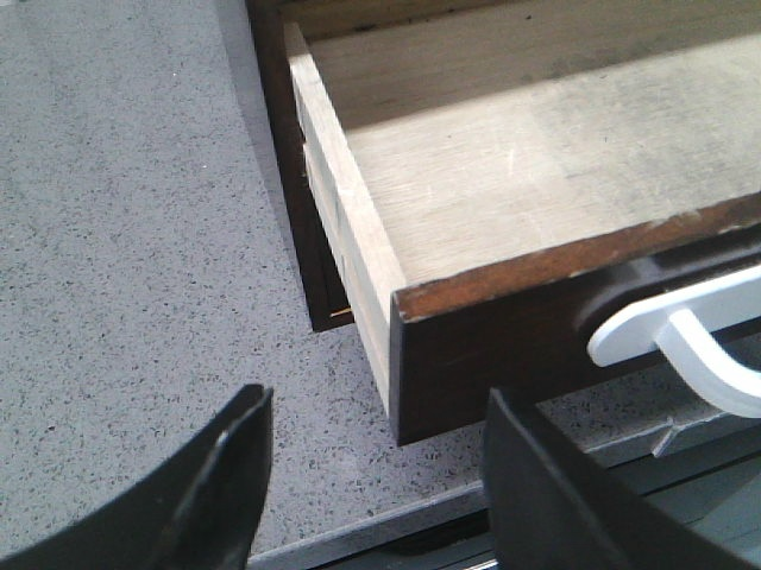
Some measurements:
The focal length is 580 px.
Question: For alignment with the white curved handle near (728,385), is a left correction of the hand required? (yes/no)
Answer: no

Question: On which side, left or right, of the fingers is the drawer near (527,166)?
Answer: right

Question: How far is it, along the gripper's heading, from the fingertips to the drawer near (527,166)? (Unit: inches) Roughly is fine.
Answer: 7 inches

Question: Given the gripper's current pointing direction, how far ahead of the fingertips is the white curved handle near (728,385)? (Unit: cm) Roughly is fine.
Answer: 3 centimetres

